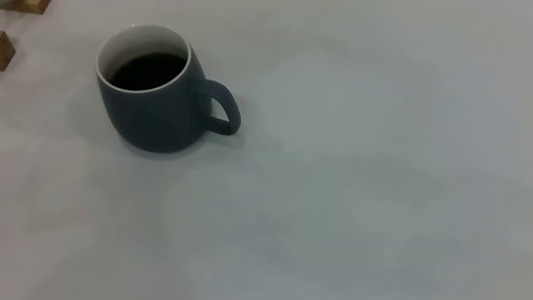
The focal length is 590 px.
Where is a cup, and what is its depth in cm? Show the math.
Pixel: (160, 107)
Opposite edges: (146, 25), (184, 148)
Span in the image = √((184 − 146)² + (148 − 25)²) = 129 px
Real span ≈ 11.6 cm
Distance from the camera = focal length × real span ÷ span in the image = 590 × 11.6 ÷ 129 = 53.1 cm
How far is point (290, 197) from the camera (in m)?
0.55
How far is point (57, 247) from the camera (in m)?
0.52
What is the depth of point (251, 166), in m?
0.56
